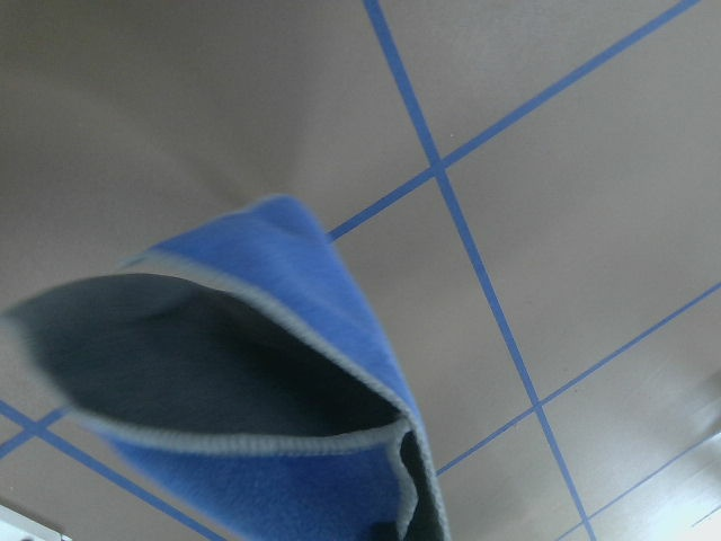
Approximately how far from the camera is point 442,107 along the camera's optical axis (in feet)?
1.37

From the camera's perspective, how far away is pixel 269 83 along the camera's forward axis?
0.36m

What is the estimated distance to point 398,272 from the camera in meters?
0.49

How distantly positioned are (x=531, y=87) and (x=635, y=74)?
0.11 metres

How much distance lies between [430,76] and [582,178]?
20.5 cm

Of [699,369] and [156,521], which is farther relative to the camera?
[699,369]

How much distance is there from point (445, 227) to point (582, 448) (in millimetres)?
508

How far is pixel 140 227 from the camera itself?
380 millimetres

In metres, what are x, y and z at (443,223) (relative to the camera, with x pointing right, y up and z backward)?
(0.075, 0.046, -0.478)

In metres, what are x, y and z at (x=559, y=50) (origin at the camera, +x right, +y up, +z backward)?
(0.162, 0.183, -0.428)

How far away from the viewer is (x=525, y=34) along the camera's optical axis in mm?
411

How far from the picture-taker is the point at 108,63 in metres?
0.32

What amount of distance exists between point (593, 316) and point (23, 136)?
59.3 centimetres

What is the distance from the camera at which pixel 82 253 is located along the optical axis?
0.38 metres

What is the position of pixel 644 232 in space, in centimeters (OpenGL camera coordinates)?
(31.8, 4.6, -58.6)

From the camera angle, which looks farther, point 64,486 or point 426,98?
point 64,486

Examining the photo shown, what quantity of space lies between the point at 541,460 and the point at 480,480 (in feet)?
0.34

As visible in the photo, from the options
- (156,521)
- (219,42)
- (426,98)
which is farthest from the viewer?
(156,521)

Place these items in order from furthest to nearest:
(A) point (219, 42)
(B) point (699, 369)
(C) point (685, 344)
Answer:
(B) point (699, 369)
(C) point (685, 344)
(A) point (219, 42)

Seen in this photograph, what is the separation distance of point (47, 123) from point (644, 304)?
2.159 ft

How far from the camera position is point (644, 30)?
448 mm

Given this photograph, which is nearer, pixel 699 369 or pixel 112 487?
pixel 112 487

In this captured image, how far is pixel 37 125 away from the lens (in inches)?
12.78
